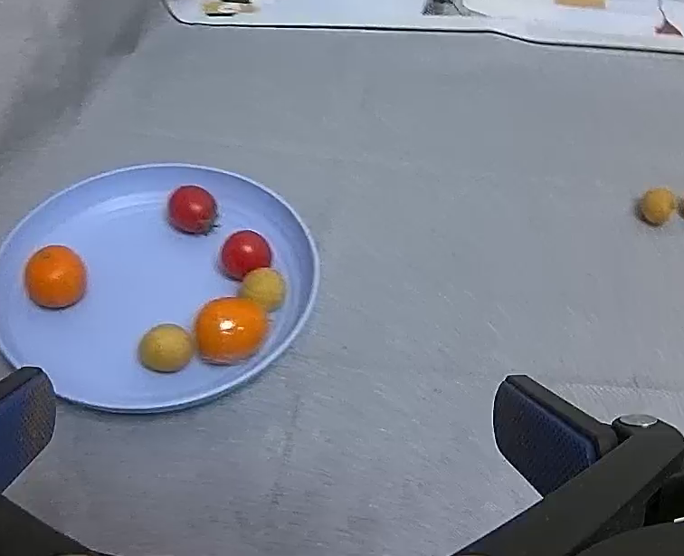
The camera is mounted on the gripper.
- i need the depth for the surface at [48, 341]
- Depth: 37.1 cm.
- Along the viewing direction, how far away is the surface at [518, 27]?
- Estimated at 66.0 cm.
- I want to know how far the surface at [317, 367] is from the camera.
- Somewhere near 38.2 cm.
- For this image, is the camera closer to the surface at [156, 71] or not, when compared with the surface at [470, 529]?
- nope
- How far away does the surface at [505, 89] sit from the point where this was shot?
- The depth is 58.5 cm.
